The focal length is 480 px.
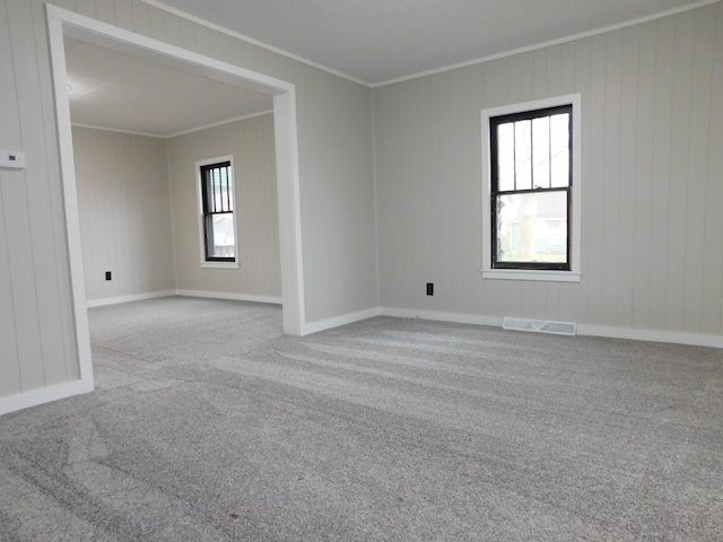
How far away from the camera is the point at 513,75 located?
444 centimetres

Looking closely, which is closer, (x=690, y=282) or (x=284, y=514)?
(x=284, y=514)

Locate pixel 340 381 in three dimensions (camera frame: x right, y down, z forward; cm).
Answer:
(-14, 72, 313)

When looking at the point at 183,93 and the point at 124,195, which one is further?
the point at 124,195

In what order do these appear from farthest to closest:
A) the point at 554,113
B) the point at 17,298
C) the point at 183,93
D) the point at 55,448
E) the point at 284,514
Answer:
the point at 183,93 > the point at 554,113 > the point at 17,298 > the point at 55,448 > the point at 284,514

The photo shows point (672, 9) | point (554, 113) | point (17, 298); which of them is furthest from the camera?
point (554, 113)

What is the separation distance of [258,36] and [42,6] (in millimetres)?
1579

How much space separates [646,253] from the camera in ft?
12.9

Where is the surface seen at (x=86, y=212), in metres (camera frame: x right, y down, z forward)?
(-3.95, -0.84, 6.92)

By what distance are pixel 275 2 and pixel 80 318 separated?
246 centimetres

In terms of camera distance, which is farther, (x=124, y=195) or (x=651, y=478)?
(x=124, y=195)

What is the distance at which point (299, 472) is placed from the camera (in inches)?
76.9

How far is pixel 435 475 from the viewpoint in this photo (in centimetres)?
190

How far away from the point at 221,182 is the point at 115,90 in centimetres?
219

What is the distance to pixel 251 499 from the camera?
1761 mm

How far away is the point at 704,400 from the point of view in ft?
8.63

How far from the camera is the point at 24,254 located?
272 cm

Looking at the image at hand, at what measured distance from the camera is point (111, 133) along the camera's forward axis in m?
7.16

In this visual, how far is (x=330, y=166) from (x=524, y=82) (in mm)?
1976

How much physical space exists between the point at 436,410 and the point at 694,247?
103 inches

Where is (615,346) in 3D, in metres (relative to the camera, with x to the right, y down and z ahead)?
(2.01, 0.59, 3.82)

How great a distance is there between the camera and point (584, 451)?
6.81ft

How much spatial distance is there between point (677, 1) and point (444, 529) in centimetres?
399
